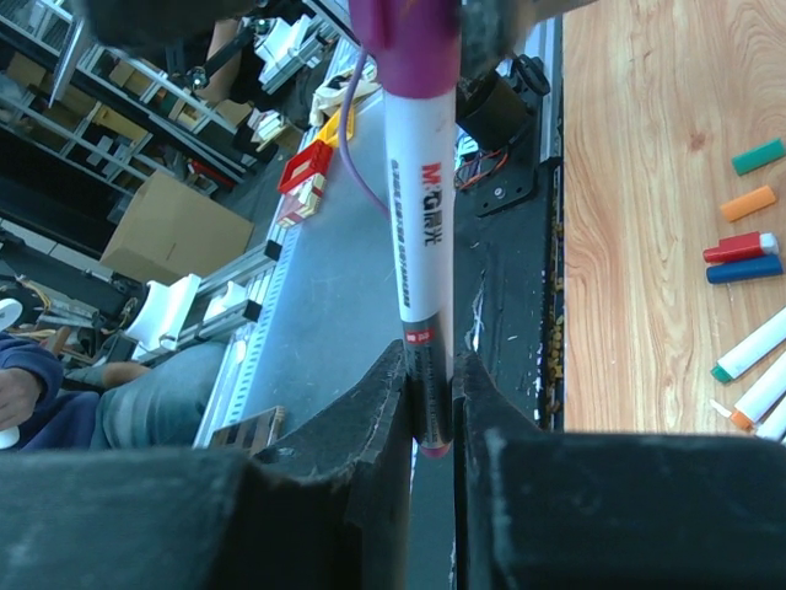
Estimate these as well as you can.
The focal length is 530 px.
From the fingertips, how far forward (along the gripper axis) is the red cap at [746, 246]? About 0.142 m.
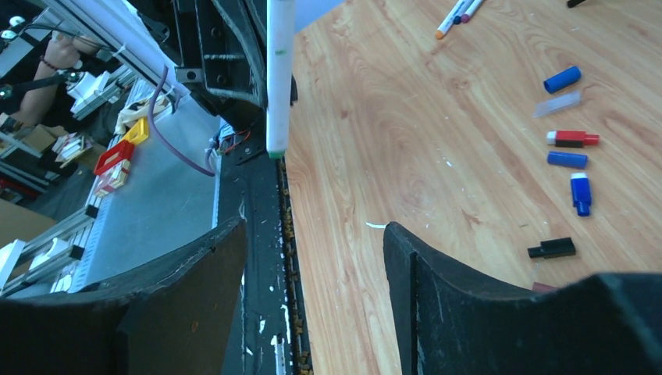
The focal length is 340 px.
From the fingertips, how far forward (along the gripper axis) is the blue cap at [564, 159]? About 0.136 m.
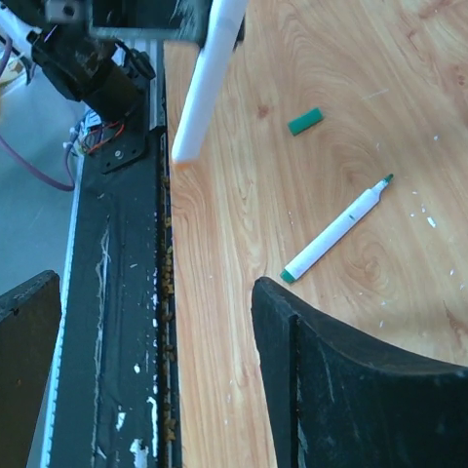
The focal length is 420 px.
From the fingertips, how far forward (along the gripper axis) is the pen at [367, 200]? About 0.135 m.
